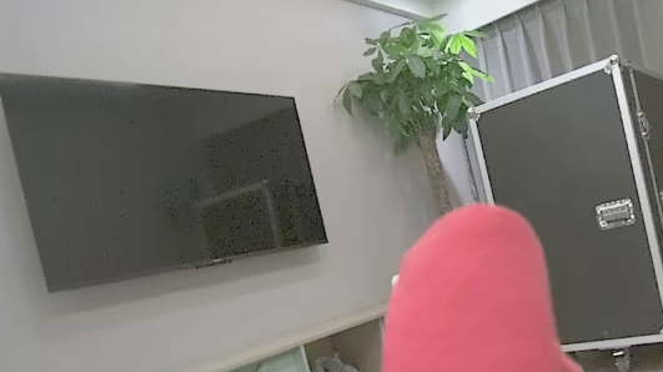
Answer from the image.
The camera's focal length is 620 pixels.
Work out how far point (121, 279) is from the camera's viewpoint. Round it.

2.3 m.

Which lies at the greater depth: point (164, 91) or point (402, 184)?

My answer is point (402, 184).

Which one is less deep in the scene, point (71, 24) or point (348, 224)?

Point (71, 24) is closer to the camera.

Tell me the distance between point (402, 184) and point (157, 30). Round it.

1.5 m

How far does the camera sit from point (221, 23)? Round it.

3.0 m.

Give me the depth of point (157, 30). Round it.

That's 2.8 m.

